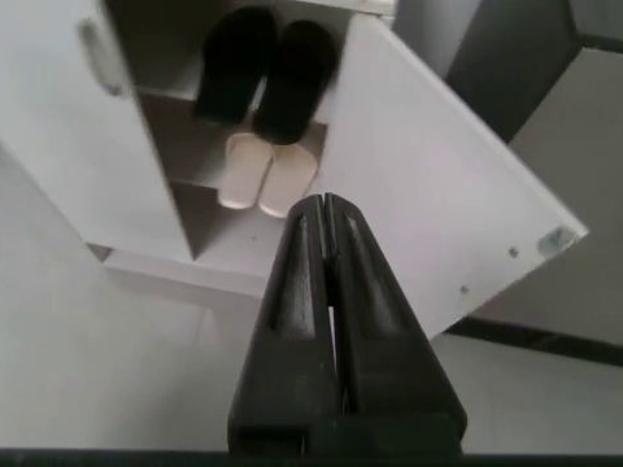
Hey, which is nearer the camera, the spot at (x=31, y=170) or the spot at (x=384, y=82)? The spot at (x=384, y=82) is in front.
Depth to the spot at (x=210, y=287), please. Roughly 1143 millimeters.
Could you figure out which of the spot at (x=235, y=362) and the spot at (x=539, y=143) is farther away? Probably the spot at (x=235, y=362).
Where along the depth axis is the spot at (x=79, y=117), counting from the camera? Around 590 millimeters.
What distance is the spot at (x=232, y=119) from the camera at? About 605 millimeters.
